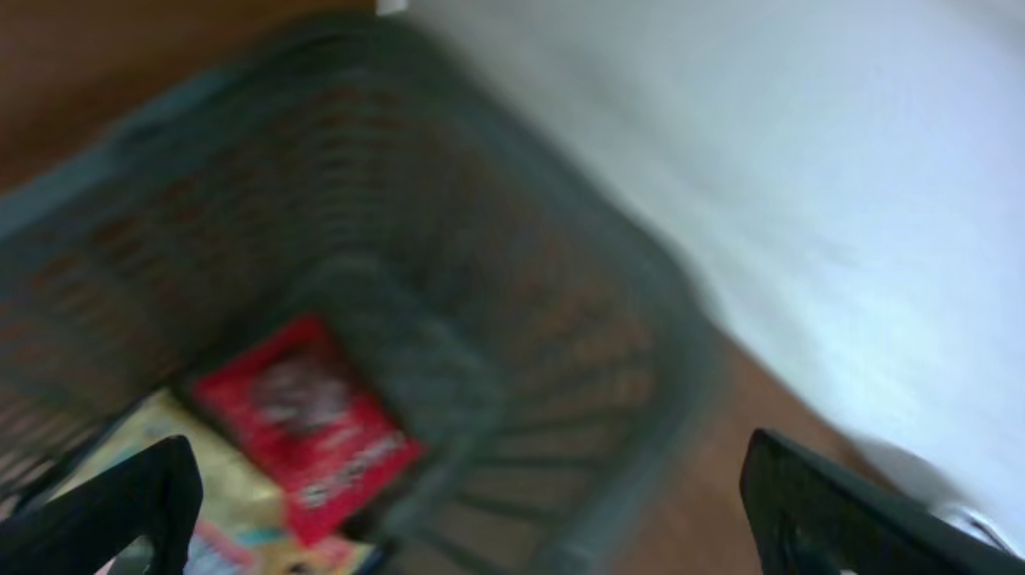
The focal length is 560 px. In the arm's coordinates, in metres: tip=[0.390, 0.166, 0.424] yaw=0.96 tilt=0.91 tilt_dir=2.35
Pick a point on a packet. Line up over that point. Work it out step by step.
Packet: pixel (298, 410)
Going straight down, the gripper lands at: (359, 511)
Error right in the image ≈ -0.056 m
Error up in the image ≈ 0.073 m
Image right, in the arm's axes = (cos(yaw), sin(yaw)) = (cos(0.96), sin(0.96)) = (0.574, 0.819)
Image up, in the arm's axes = (-sin(yaw), cos(yaw)) = (-0.819, 0.574)
Move = error right × image right + error up × image up = -0.056 × (0.574, 0.819) + 0.073 × (-0.819, 0.574) = (-0.092, -0.004) m
New position = tip + move = (0.390, 0.166) + (-0.092, -0.004) = (0.298, 0.162) m
Distance to move = √((-0.092)² + (-0.004)²) = 0.092 m
Lined up before the move (within 0.02 m)? 0.092 ≥ 0.02, so no
